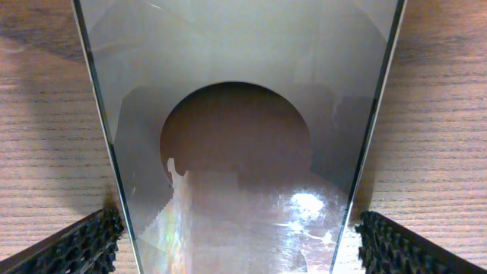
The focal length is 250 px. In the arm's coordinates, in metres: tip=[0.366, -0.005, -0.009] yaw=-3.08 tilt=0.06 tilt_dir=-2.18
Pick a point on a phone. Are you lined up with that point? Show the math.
Phone: at (239, 82)
Where the gripper would land: (242, 224)
Gap right in the picture ≈ -0.002 m
Gap up in the picture ≈ 0.055 m
Picture right, in the arm's axes = (cos(yaw), sin(yaw)) = (cos(-3.08), sin(-3.08)) = (-0.998, -0.062)
Picture up, in the arm's axes = (-sin(yaw), cos(yaw)) = (0.062, -0.998)
Move = gap right · picture right + gap up · picture up = -0.002 · (-0.998, -0.062) + 0.055 · (0.062, -0.998) = (0.005, -0.055) m
Goal = tip + move = (0.366, -0.005) + (0.005, -0.055) = (0.371, -0.060) m
Length of the move = √(0.005² + (-0.055)²) = 0.055 m
Lined up (within 0.02 m)? 0.055 ≥ 0.02, so no
